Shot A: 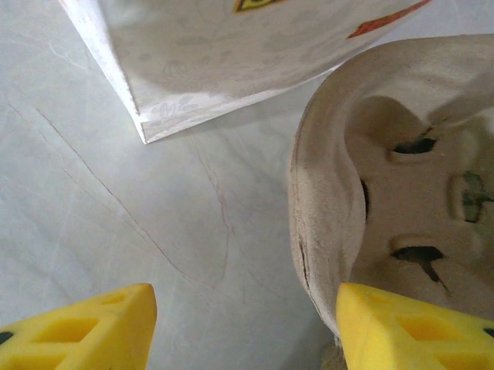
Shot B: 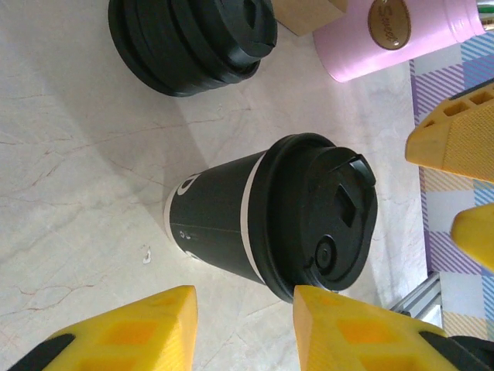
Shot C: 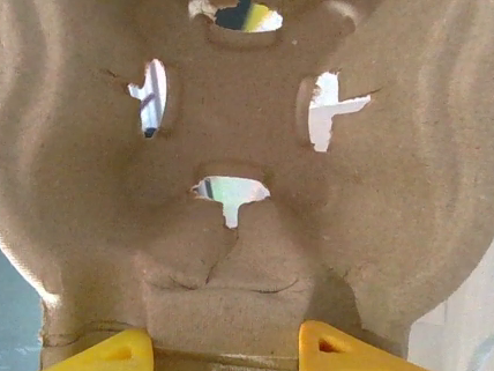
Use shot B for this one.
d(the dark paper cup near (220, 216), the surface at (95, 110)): 110 mm
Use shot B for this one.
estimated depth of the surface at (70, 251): 174 mm
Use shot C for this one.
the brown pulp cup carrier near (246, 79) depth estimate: 131 mm
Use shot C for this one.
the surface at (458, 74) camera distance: 90 mm
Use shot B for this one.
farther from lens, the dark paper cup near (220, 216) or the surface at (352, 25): the surface at (352, 25)
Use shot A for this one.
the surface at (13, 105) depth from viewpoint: 132 mm
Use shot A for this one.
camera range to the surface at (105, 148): 142 mm
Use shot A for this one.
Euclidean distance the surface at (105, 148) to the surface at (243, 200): 72 mm
